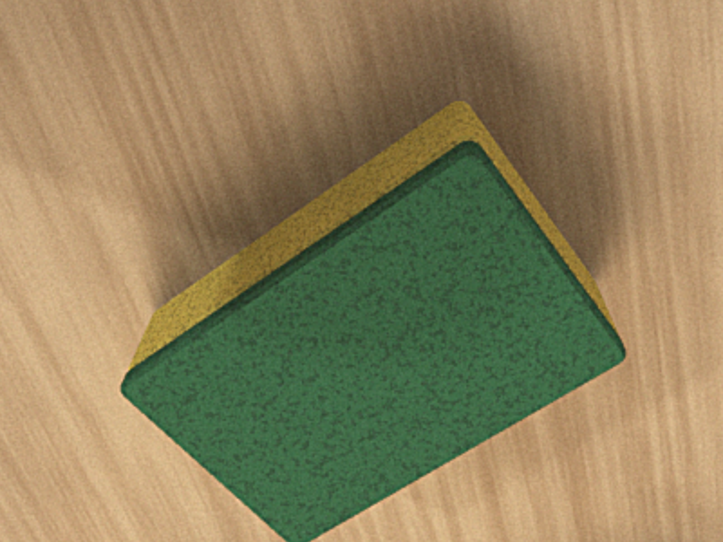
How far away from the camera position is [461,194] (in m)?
0.161

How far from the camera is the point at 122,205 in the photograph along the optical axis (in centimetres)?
19.8

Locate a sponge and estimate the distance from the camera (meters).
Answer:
[375, 333], 0.176 meters

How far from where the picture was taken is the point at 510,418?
186mm

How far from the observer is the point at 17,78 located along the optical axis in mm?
185

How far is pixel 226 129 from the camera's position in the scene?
0.189 metres

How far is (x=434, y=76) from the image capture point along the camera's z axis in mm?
182

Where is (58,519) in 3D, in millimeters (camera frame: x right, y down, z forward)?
(-83, 69, 244)

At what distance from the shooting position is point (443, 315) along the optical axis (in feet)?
0.570

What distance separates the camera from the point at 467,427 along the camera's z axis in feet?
0.614
